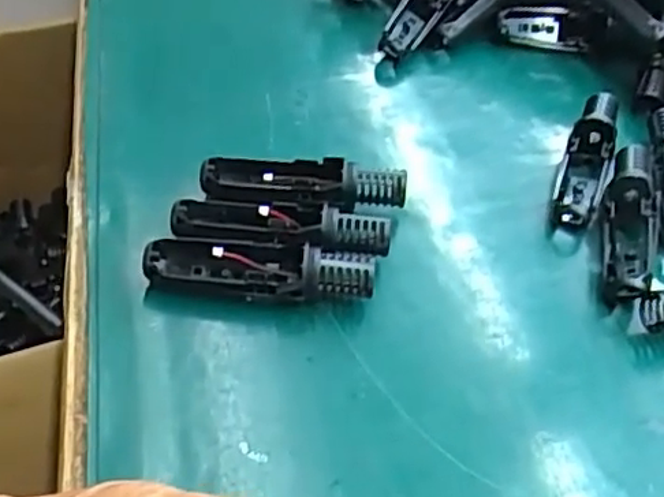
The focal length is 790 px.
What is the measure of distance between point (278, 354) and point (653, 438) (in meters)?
0.19

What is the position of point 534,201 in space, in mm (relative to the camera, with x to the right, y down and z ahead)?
(131, -30, 511)

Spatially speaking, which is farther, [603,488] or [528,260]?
[528,260]

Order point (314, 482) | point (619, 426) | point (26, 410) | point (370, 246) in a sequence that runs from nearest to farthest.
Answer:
point (314, 482) < point (619, 426) < point (370, 246) < point (26, 410)

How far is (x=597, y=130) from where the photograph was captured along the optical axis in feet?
1.74

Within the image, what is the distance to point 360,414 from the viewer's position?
39.0cm

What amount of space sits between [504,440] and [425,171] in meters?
0.20

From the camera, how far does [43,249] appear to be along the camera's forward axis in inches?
34.55

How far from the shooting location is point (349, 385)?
0.40 metres

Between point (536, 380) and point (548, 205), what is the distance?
0.14 m

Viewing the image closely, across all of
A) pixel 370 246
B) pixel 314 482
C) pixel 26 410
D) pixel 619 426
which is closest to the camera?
pixel 314 482

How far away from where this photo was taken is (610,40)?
0.62 metres

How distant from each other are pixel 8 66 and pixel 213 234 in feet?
1.89

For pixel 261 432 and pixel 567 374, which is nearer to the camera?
pixel 261 432

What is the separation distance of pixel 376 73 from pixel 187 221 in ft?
0.74

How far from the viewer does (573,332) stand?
0.45 metres

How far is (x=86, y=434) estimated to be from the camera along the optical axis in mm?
373

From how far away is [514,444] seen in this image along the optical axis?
1.252 feet

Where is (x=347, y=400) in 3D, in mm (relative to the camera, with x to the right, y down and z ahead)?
(8, 76, 394)

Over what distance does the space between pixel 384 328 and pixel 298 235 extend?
6.9 cm

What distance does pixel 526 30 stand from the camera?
25.14 inches

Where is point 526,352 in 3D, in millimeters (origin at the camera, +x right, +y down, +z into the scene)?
(105, 56, 427)

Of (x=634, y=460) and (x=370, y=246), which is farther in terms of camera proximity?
(x=370, y=246)
